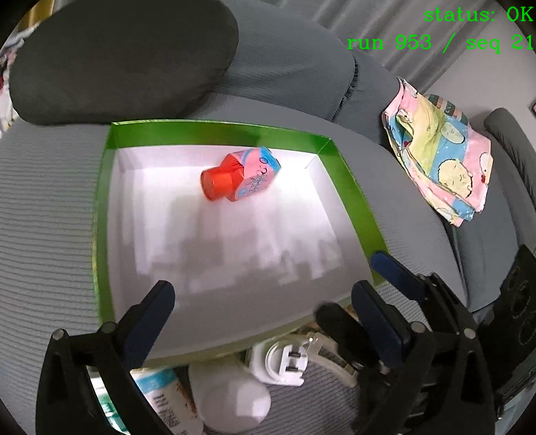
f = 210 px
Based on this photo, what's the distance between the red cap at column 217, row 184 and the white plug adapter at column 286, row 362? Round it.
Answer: 17cm
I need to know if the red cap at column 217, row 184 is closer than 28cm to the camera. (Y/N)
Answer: Y
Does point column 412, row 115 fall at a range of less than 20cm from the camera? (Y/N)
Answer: N
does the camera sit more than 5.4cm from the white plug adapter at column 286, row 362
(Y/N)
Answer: Y
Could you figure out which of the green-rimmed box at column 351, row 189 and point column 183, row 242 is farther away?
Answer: the green-rimmed box at column 351, row 189
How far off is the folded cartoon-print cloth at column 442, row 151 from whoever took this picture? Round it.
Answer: 58cm
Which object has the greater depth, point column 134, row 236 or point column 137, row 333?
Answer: point column 134, row 236
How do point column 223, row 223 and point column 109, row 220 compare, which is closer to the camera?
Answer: point column 109, row 220
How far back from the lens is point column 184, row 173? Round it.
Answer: 23cm
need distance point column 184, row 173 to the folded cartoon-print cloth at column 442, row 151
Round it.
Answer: 86cm
